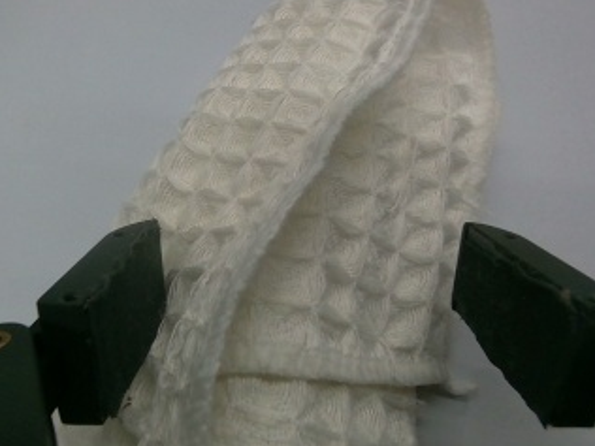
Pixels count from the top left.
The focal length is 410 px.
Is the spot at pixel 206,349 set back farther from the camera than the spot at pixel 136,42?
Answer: No
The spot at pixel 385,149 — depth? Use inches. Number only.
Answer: 4.3
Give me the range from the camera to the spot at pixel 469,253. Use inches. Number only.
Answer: 3.4
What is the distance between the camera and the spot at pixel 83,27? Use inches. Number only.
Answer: 7.0
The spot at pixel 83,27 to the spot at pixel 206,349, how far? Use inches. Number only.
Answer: 6.6
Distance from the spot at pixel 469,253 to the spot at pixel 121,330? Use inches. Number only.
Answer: 2.8
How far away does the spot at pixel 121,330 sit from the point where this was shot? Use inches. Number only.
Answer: 2.8
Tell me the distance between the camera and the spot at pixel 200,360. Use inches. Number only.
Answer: 3.2
